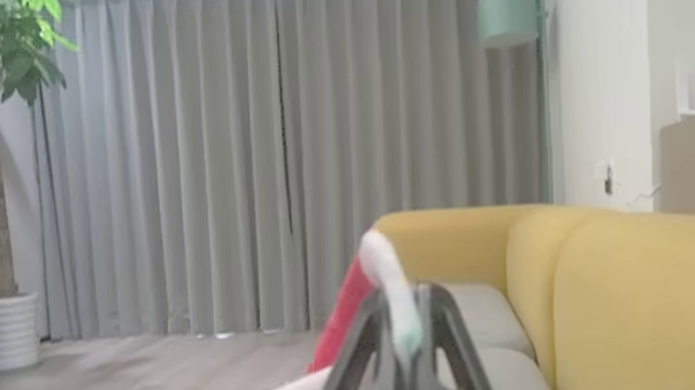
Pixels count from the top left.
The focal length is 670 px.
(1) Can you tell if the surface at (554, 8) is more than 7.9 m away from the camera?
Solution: no
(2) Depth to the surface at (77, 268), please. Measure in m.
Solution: 4.071
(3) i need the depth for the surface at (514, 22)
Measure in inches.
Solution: 125.8
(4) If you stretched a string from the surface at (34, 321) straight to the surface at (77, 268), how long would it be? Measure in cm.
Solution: 67.4
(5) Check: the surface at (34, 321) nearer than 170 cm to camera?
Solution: no
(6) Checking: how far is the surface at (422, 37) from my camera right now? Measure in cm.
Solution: 383.6
